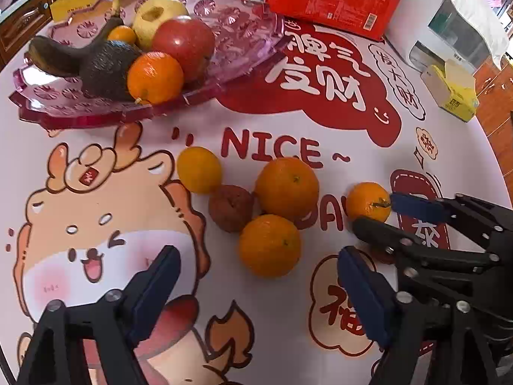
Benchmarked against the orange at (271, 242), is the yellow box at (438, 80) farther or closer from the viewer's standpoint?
farther
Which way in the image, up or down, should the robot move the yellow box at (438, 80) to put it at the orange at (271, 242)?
down
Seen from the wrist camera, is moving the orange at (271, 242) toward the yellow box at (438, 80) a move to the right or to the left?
right
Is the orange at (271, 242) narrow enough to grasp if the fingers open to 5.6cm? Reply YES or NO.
YES
